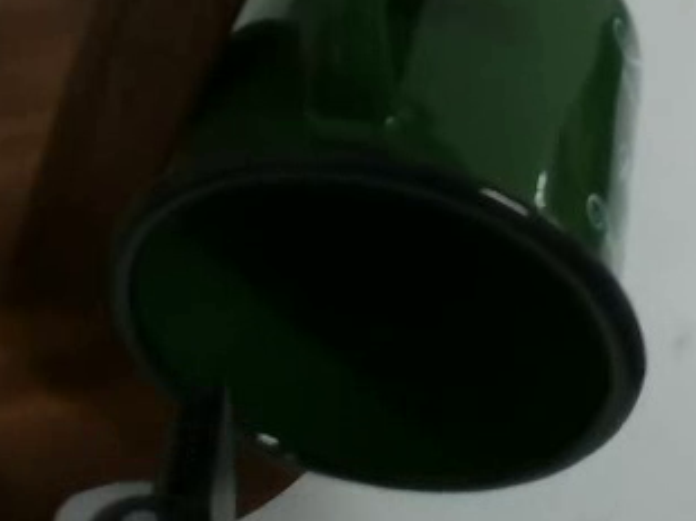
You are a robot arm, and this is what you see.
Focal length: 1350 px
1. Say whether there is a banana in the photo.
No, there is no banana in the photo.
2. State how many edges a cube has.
A cube has twelve edges.
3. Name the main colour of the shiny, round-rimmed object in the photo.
Dark green
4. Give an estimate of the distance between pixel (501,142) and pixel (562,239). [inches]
0.7 inches
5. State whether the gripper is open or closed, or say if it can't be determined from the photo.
Can't be determined
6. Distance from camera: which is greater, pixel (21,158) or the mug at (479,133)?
pixel (21,158)
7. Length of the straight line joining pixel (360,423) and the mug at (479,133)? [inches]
3.2 inches
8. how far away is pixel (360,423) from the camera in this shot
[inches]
10.4 inches
